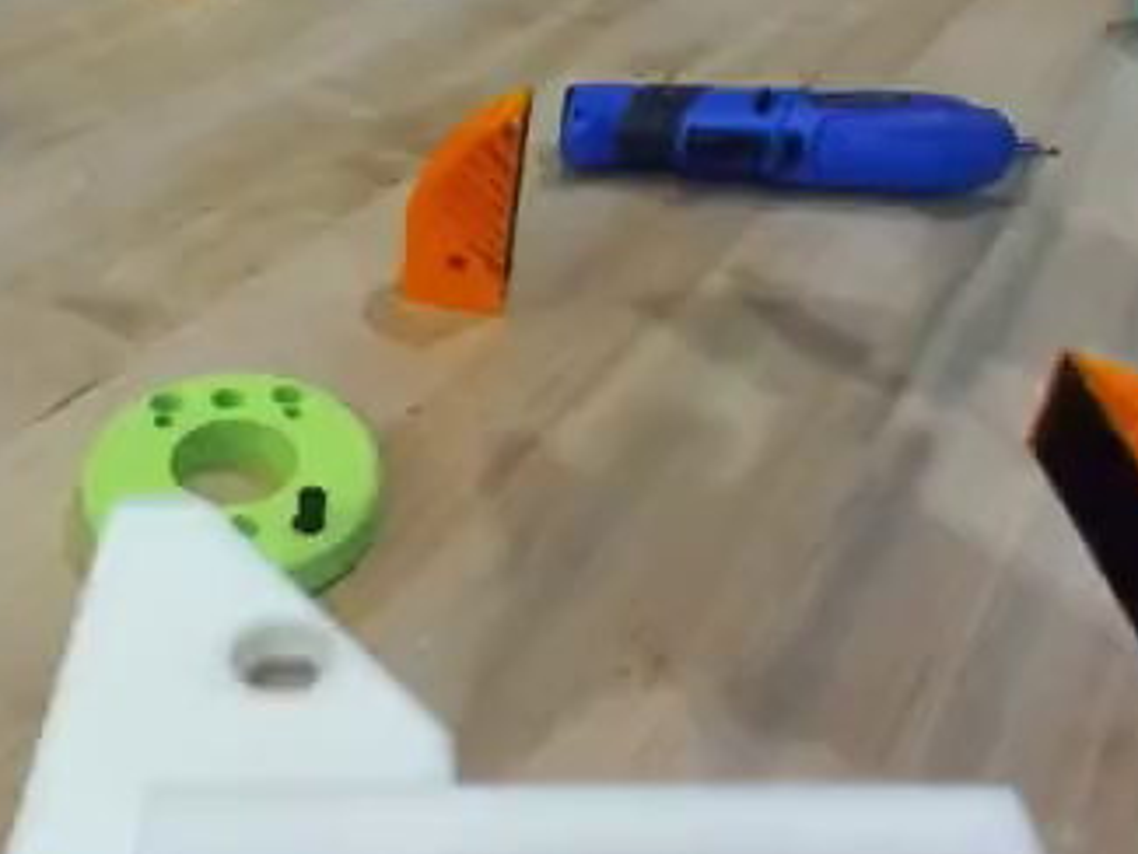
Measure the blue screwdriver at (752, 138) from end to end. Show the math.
Real span ≈ 22.4 cm
Edge pixels: (561, 131), (1047, 149)
Span in the image = √((1047 − 561)² + (149 − 131)²) = 486 px
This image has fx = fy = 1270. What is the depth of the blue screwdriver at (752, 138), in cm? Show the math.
Distance = focal length × real span / span in the image = 1270 × 22.4 / 486 = 58.5 cm
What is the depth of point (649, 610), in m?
0.38
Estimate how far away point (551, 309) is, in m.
0.49
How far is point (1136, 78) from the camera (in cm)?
71.3
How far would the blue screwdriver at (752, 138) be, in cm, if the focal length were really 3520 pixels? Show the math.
Distance = focal length × real span / span in the image = 3520 × 22.4 / 486 = 162.2 cm
